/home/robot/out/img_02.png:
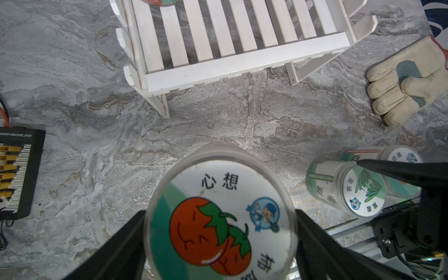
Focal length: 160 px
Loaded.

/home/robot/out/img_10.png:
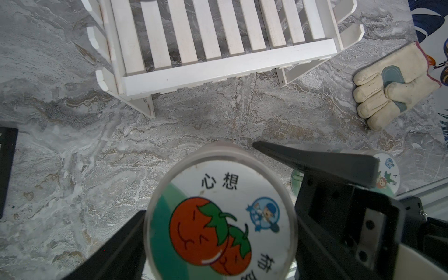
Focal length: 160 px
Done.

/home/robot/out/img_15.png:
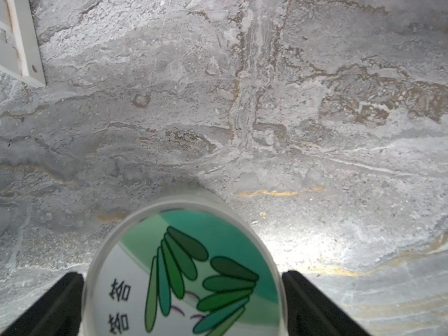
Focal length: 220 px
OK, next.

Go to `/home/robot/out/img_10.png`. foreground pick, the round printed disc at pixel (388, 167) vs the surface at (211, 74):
the surface at (211, 74)
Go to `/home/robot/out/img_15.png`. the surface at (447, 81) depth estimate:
198 mm
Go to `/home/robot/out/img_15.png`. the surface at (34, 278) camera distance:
160 mm
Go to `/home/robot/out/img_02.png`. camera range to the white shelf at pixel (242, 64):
191 mm
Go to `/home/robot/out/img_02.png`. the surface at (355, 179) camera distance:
252 mm
